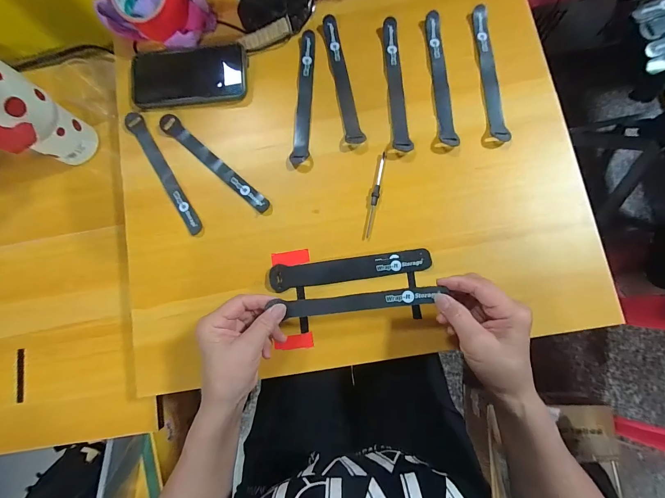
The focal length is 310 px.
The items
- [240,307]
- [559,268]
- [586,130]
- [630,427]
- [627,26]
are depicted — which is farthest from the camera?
[586,130]

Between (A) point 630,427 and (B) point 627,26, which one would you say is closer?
(B) point 627,26

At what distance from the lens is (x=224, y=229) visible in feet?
1.332

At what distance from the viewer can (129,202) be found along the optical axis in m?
0.424

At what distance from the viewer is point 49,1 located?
20.28 inches

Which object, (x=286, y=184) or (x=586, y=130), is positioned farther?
(x=586, y=130)

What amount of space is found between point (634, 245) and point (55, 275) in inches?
46.83

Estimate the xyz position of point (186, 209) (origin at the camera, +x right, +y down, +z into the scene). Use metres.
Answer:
(-0.197, -0.054, 0.414)

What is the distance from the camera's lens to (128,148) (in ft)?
1.414

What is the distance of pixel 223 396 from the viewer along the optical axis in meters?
0.285

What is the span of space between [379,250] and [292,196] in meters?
0.134

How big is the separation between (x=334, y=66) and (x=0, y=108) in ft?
1.330

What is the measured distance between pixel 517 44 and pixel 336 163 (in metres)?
0.291

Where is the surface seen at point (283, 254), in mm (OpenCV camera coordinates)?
(-63, 7, 393)

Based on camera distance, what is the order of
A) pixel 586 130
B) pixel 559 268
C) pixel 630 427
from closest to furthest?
pixel 559 268
pixel 630 427
pixel 586 130

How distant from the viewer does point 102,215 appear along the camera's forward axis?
52.0 centimetres

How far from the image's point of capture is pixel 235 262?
395 mm

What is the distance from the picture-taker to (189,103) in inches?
17.36

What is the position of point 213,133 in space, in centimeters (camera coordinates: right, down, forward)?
(-16.4, -16.0, 42.3)

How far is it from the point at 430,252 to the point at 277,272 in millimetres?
194

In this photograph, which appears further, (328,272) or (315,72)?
(315,72)

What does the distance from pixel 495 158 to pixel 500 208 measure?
0.065 metres

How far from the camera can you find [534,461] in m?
0.292
